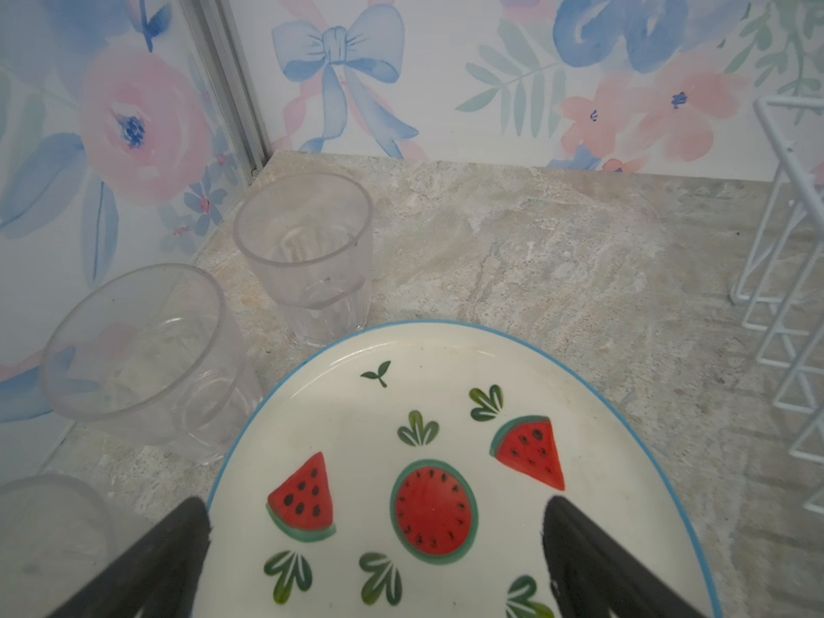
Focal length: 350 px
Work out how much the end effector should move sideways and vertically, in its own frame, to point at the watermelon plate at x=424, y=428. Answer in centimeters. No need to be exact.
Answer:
Right by 3 centimeters and down by 4 centimeters.
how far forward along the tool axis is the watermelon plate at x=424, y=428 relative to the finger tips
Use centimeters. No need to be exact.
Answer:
About 8 centimeters.
